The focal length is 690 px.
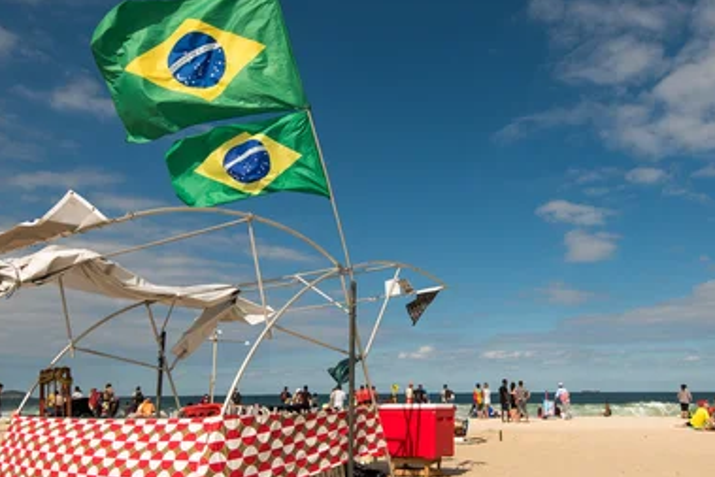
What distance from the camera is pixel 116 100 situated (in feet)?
29.5

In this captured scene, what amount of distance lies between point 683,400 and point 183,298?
24.5 m

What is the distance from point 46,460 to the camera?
871cm

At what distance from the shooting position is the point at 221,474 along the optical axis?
7.50 metres

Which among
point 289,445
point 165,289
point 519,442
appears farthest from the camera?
point 519,442

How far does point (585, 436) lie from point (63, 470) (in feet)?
56.6

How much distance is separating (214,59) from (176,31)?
0.63 m

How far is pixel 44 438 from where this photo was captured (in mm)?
8842

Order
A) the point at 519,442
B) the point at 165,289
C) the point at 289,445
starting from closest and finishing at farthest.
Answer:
the point at 289,445 → the point at 165,289 → the point at 519,442

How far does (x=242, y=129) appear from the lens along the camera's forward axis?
889cm

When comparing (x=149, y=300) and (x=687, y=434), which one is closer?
(x=149, y=300)

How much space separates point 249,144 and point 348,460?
4485mm

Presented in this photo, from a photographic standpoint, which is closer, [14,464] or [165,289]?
[14,464]

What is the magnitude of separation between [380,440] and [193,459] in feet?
11.3

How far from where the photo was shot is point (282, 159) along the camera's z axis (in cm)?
883

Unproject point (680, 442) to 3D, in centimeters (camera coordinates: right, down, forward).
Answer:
(865, 547, 1822)

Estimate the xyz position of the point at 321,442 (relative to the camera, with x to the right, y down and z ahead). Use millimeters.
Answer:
(-477, 2696, 9004)

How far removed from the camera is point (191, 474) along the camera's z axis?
24.6 feet

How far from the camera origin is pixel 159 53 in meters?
8.88

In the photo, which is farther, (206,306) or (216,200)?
(206,306)

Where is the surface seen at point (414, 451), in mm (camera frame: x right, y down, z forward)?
(931, 3520, 11224)

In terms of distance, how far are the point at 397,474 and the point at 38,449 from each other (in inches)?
221

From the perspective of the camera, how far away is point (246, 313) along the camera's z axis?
45.5 ft
